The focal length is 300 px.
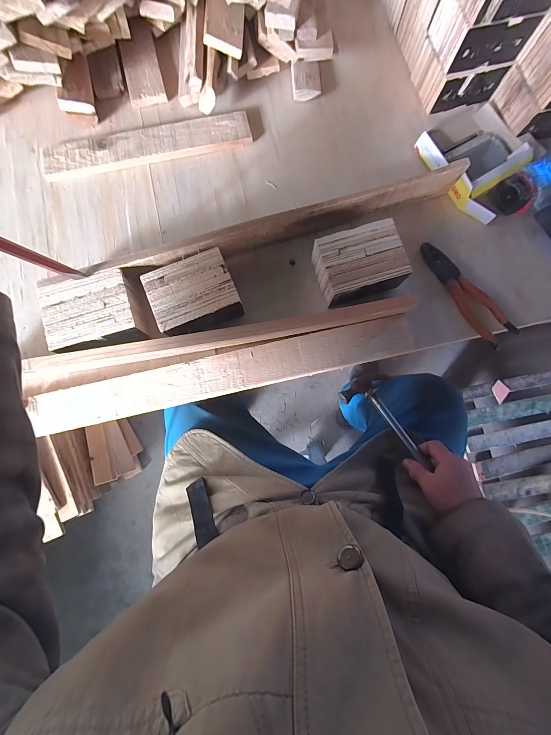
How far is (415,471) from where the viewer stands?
488 millimetres

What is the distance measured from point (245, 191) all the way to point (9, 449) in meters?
0.490

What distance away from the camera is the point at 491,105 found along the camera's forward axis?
0.532 m

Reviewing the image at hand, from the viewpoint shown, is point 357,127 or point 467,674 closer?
point 467,674

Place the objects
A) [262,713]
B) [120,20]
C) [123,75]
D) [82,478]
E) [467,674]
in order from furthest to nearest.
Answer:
[82,478] → [123,75] → [120,20] → [467,674] → [262,713]

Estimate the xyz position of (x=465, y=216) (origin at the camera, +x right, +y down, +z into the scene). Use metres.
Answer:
(0.330, -0.262, 0.522)

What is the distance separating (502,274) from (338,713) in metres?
0.583

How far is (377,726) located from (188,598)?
144 mm

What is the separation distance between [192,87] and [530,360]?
1382mm

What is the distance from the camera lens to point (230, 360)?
453 mm

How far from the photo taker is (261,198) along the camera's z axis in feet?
1.699

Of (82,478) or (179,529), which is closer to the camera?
(179,529)

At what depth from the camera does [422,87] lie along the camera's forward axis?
1.771 feet

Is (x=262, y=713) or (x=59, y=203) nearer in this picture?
(x=262, y=713)

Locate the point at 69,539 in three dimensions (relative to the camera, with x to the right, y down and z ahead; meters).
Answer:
(-0.648, 0.540, 0.945)

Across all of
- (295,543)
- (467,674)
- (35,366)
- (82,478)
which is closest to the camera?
(467,674)

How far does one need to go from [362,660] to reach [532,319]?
21.50 inches

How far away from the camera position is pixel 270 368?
451 millimetres

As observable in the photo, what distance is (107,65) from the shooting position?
1.814 ft

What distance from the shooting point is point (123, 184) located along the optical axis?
52.2 centimetres

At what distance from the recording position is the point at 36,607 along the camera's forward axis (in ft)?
0.766

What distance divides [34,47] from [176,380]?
20.76 inches

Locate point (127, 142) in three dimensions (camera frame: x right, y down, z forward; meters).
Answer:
(-0.255, -0.388, 0.518)
